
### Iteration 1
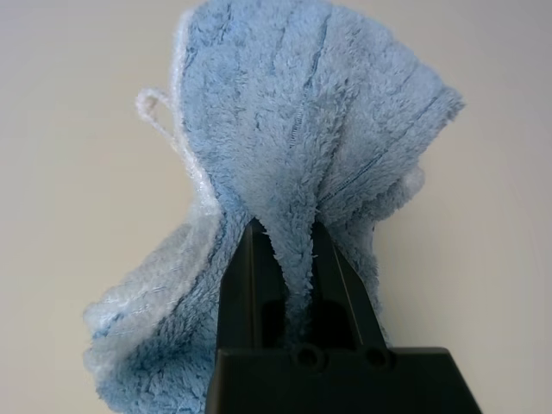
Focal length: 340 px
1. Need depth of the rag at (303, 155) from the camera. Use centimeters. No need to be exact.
12

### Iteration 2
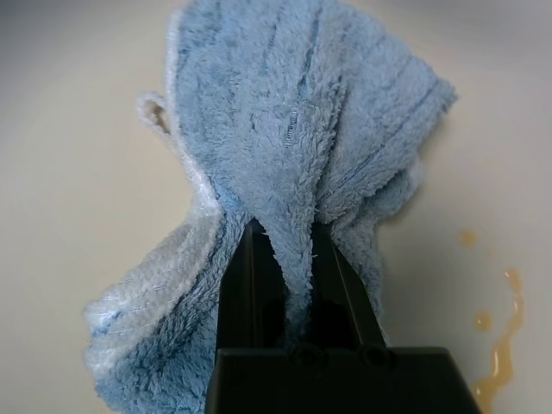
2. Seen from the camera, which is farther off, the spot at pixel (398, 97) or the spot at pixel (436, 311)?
spot at pixel (436, 311)
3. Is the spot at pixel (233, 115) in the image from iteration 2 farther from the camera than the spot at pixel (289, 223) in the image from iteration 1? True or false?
true
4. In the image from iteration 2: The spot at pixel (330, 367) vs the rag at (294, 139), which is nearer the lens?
spot at pixel (330, 367)

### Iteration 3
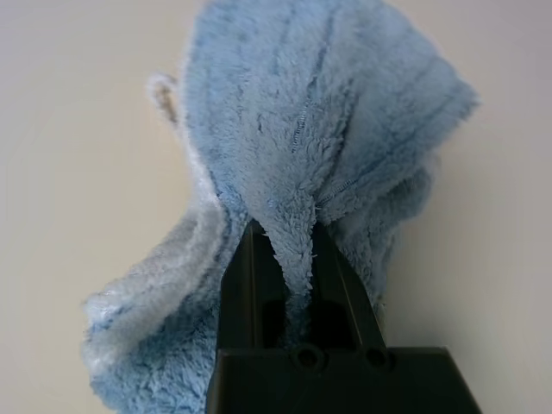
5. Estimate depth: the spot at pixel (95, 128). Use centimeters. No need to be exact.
19
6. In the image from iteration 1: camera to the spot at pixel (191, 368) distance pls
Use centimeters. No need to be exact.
11
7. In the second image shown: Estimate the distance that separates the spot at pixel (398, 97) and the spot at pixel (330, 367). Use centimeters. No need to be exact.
11
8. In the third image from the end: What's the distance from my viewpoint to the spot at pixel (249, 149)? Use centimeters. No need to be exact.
13
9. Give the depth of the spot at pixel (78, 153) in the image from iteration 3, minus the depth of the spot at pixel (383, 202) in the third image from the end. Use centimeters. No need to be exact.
5
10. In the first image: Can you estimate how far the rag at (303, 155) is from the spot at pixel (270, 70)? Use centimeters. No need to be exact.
4
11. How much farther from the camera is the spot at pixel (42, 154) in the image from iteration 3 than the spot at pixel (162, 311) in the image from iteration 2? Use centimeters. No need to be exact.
7
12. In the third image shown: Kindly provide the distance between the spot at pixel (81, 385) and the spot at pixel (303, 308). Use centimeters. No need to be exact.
14
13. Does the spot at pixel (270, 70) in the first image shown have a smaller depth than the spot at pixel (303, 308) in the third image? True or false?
false
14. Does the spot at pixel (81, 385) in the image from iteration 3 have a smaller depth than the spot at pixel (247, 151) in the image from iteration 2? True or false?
false
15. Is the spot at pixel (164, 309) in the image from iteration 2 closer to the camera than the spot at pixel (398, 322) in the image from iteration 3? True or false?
true
